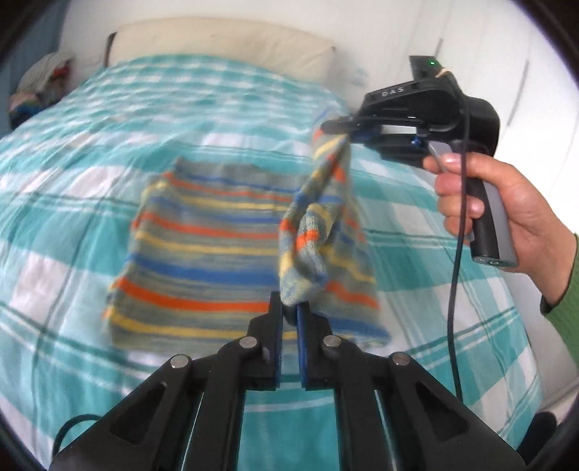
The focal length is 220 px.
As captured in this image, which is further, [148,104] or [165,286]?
[148,104]

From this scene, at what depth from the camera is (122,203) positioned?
22.1cm

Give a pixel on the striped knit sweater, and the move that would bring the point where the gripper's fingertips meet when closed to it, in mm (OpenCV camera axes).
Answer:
[203,246], offset (-82, -28, 83)

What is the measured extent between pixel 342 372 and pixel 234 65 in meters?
1.491

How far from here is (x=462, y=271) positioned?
0.299m

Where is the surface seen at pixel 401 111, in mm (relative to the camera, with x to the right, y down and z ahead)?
(107, -120, 163)

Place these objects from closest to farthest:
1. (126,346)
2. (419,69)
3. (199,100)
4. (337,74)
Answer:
(126,346)
(419,69)
(199,100)
(337,74)

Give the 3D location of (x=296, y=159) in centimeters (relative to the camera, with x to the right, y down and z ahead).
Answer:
(1.9, -14.9, 39.4)

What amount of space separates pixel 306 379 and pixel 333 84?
75.97 inches

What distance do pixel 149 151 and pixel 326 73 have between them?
4.806 ft

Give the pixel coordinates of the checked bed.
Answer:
(72,152)

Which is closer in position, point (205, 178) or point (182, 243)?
point (182, 243)

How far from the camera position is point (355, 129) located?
21.9cm

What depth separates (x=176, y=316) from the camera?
0.156m

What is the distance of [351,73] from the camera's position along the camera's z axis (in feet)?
4.536

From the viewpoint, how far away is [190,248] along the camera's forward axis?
207mm

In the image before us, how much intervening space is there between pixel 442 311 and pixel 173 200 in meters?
0.367

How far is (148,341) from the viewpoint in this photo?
0.434 feet

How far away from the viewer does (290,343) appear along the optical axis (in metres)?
0.157
